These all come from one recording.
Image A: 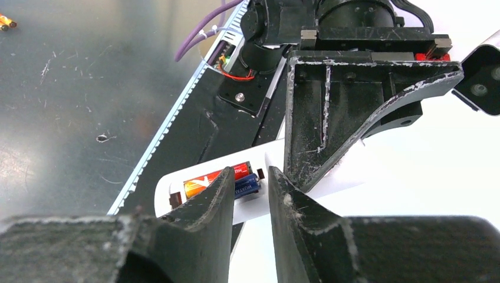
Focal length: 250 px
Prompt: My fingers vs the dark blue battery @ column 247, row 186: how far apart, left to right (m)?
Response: 0.002 m to the left

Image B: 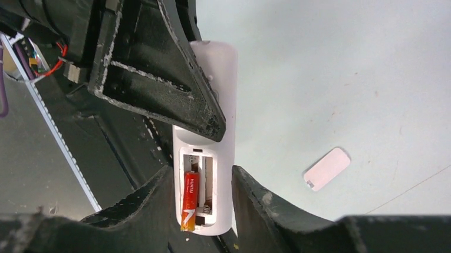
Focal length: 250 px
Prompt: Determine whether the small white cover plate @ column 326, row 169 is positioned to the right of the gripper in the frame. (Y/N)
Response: Y

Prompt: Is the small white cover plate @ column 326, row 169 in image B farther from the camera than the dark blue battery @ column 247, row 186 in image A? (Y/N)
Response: Y

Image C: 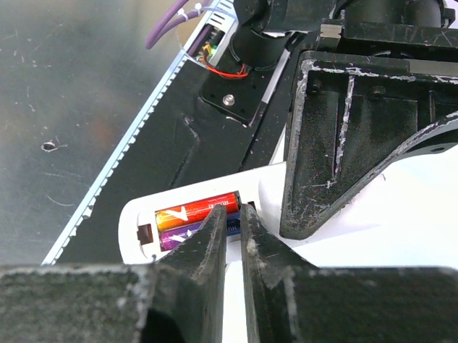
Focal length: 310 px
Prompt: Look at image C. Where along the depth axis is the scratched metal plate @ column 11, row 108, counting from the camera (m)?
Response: 0.318 m

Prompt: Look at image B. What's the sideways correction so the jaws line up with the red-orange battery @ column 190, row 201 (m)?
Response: 0.009 m to the left

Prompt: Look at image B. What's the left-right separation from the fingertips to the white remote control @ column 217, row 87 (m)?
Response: 0.010 m to the right

